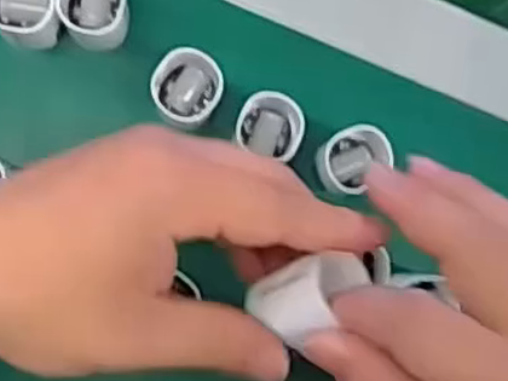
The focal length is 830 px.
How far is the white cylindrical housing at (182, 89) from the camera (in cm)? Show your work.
Opposite edges: (186, 47), (186, 130)
Physical size ≈ 3.8 cm
Size in pixels = 130 - 47 = 83 px
Depth = focal length * physical size / size in pixels = 830 * 3.8 / 83 = 38.0 cm
